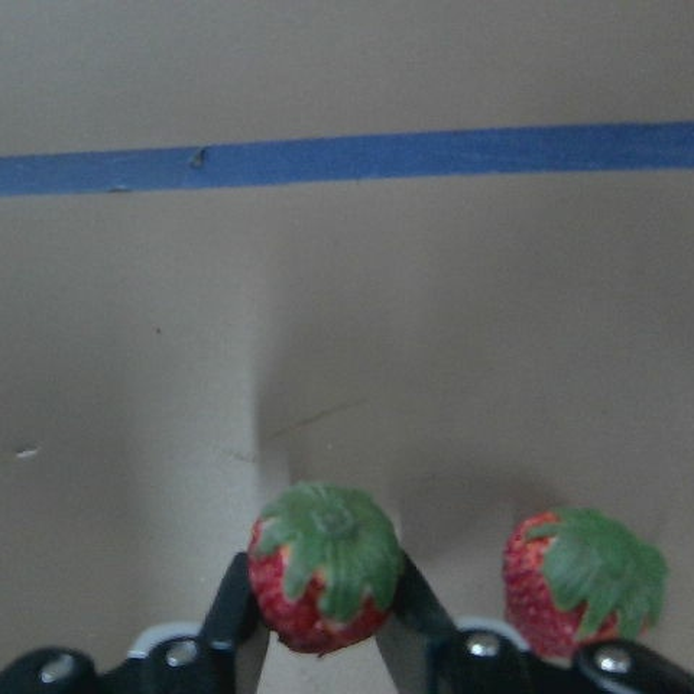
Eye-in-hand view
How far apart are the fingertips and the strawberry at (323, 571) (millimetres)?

37 millimetres.

